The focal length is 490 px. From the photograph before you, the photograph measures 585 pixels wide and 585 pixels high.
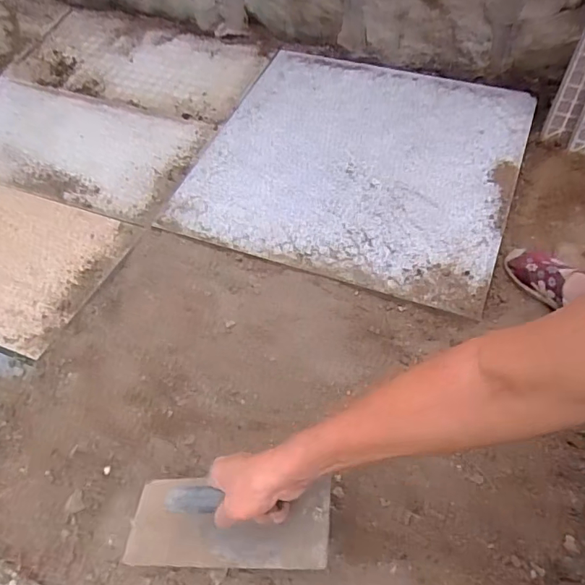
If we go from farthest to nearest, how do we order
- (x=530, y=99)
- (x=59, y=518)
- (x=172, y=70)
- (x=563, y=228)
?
(x=172, y=70)
(x=530, y=99)
(x=563, y=228)
(x=59, y=518)

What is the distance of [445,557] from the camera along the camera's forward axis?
22.25 inches

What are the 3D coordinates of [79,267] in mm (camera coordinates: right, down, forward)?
(-378, -43, 889)

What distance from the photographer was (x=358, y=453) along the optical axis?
40.8cm

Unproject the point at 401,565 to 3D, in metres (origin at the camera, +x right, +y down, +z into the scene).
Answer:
(0.133, 0.334, 0.568)

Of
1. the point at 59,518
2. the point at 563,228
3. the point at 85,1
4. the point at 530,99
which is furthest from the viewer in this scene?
the point at 85,1

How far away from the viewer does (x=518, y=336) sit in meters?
0.339

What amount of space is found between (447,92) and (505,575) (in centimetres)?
100.8

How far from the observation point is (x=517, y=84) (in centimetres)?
114.4

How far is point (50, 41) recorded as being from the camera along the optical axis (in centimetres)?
139.5

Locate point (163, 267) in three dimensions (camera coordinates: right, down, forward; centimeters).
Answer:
(-23.3, -4.4, 90.1)

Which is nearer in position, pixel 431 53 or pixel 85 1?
pixel 431 53

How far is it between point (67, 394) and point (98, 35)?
1076 mm

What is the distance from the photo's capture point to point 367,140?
105.9 cm

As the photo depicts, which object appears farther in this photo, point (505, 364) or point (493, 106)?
point (493, 106)

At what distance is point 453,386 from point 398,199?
2.101 ft

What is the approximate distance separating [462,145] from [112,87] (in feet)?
2.757

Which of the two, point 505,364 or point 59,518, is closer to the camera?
point 505,364

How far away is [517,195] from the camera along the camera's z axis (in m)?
0.964

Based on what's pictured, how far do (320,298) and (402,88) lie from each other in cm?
62.6

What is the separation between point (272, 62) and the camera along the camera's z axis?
1265mm

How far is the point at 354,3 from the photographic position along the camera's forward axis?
1170mm

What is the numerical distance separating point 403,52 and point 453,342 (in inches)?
30.95
